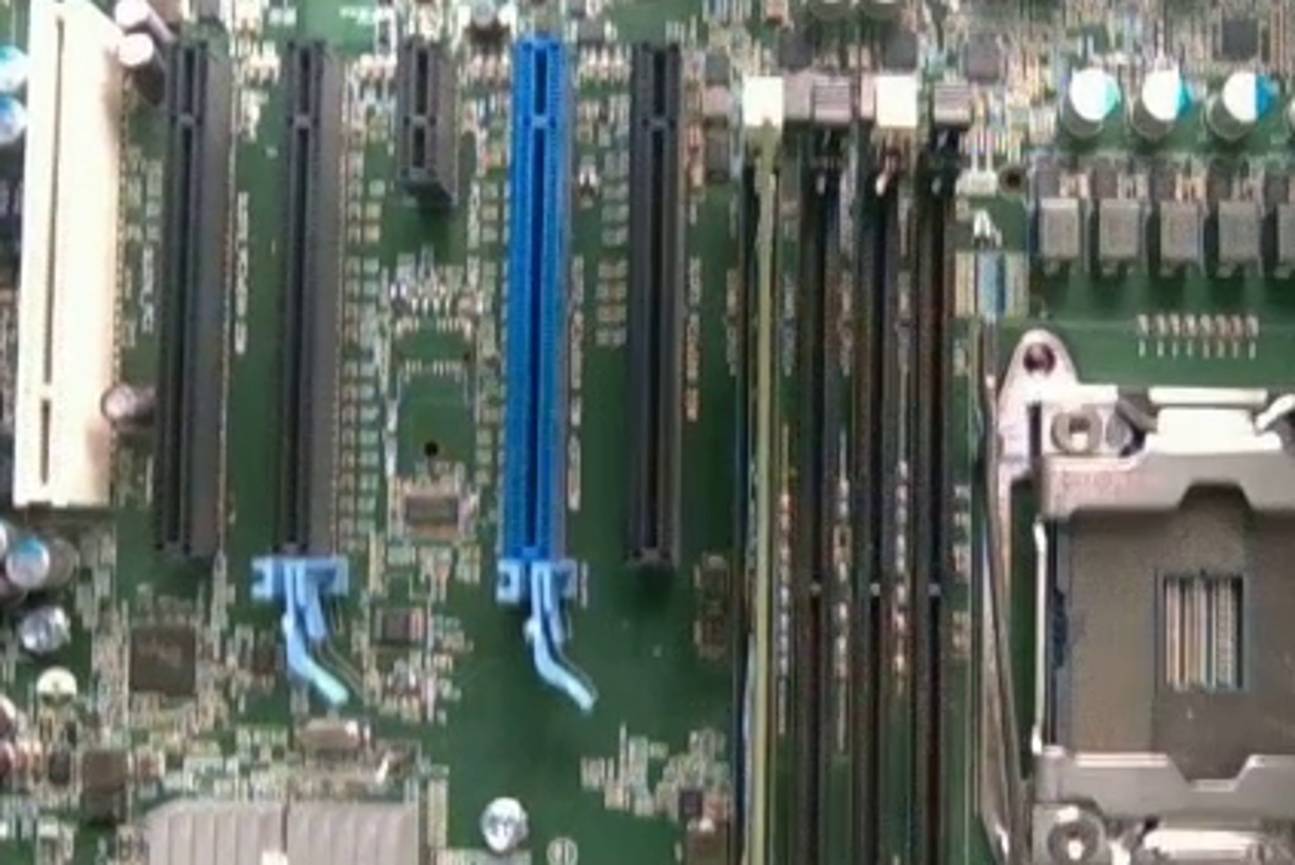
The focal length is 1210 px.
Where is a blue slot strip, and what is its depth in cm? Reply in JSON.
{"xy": [532, 570], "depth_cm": 20.1}
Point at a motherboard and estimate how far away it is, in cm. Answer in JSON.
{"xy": [865, 377], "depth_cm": 21.2}
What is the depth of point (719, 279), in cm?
21.5
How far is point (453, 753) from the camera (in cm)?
21.3
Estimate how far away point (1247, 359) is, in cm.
21.4
